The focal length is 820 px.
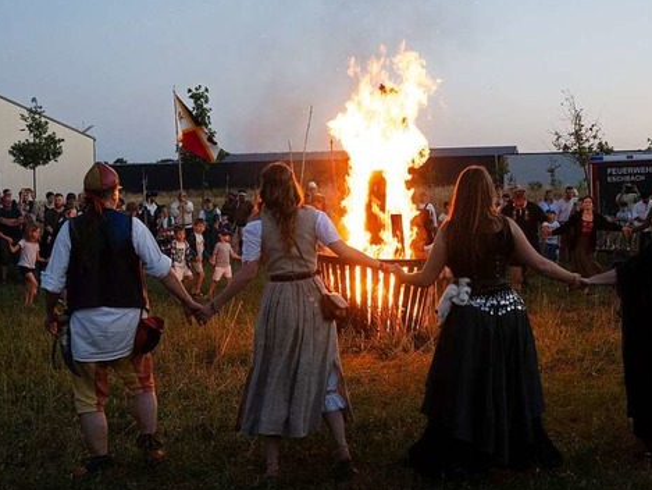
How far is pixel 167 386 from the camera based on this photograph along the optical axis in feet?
24.8

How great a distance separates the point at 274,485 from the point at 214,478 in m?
0.44

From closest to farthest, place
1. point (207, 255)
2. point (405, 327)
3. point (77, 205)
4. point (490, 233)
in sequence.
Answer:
1. point (490, 233)
2. point (405, 327)
3. point (77, 205)
4. point (207, 255)

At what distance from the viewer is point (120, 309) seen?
5057 millimetres

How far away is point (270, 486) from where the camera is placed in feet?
16.5

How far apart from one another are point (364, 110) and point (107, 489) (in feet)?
24.3

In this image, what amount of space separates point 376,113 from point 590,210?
473 centimetres

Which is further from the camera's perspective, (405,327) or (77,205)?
(77,205)

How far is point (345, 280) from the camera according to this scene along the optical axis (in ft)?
29.8

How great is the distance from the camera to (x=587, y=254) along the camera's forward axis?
544 inches

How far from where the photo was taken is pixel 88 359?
5047 mm

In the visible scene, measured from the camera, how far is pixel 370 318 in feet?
29.7

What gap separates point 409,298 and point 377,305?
375 millimetres

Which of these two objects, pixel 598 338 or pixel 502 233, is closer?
pixel 502 233

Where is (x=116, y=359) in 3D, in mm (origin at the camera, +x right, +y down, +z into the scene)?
(-1285, 704, 5109)

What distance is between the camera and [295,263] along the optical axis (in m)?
5.09

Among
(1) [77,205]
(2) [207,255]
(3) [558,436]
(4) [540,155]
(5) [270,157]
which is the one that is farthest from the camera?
(5) [270,157]

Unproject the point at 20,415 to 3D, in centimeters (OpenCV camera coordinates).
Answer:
(-245, 137, 672)

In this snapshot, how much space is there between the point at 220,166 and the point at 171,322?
5771cm

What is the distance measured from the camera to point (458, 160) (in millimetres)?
63309

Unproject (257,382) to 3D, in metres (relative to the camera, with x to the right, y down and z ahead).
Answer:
(-0.42, 0.85, 5.12)

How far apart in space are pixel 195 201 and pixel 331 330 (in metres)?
38.6

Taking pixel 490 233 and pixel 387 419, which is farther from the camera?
pixel 387 419
